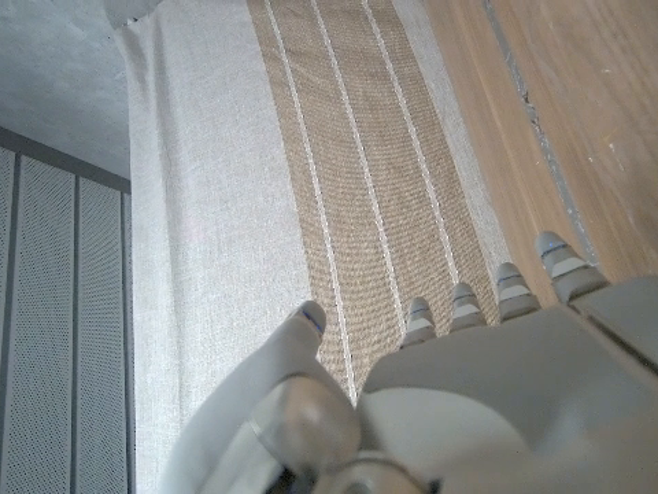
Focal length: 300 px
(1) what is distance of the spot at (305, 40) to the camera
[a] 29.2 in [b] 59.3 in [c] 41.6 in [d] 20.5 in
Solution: a
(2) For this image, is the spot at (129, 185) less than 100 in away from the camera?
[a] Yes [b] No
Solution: a
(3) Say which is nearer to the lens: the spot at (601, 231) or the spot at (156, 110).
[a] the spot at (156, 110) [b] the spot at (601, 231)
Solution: b
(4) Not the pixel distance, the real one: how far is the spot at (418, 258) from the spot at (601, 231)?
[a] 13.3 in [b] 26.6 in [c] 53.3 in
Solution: a
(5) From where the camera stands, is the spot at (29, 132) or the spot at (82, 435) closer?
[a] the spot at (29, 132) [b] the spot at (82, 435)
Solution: b
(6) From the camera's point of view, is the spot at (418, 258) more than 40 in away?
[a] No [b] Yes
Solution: a
